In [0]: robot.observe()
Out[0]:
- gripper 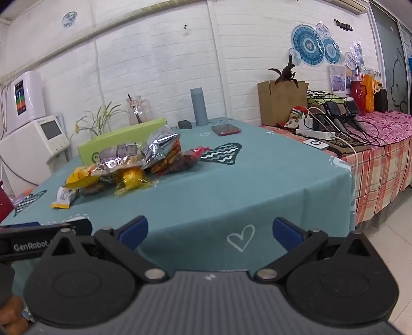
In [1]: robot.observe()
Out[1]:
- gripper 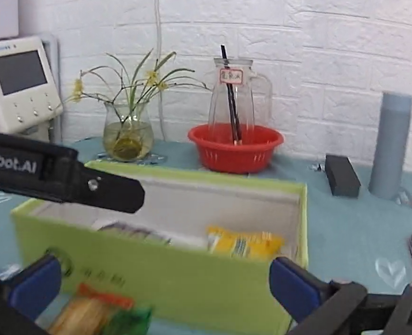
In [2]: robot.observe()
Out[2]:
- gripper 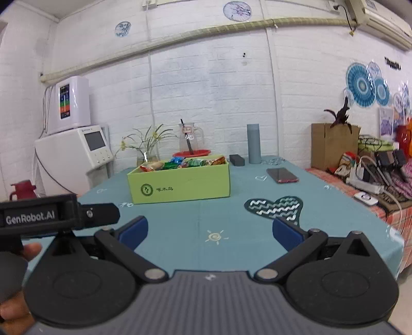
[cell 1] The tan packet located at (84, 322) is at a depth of 27 cm.
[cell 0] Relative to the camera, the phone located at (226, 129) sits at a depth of 67 cm.
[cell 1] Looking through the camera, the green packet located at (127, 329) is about 26 cm away.
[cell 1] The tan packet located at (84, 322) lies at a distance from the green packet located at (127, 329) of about 4 cm.
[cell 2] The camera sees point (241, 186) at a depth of 59 cm.
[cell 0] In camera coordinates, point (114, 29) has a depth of 75 cm.
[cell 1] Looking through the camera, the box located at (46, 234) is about 31 cm away.
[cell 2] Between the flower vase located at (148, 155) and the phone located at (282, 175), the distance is 63 cm.
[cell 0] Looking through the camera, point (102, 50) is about 78 cm away.
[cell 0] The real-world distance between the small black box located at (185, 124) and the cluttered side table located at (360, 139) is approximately 80 cm.
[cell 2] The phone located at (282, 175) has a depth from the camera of 64 cm.
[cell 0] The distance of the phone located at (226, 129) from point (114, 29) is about 89 cm.
